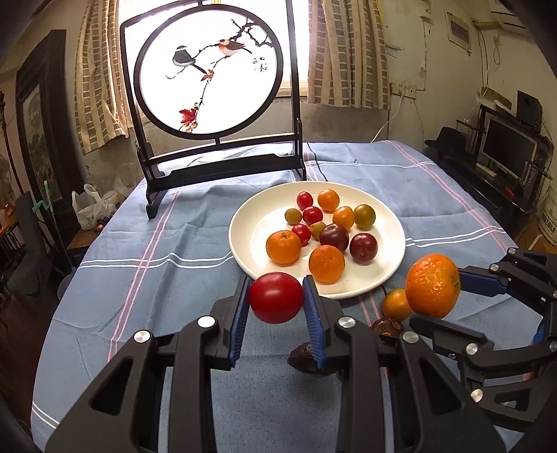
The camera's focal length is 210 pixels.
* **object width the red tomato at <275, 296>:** 0.029m
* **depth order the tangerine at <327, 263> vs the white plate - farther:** The white plate
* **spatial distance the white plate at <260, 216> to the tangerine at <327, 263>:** 0.157m
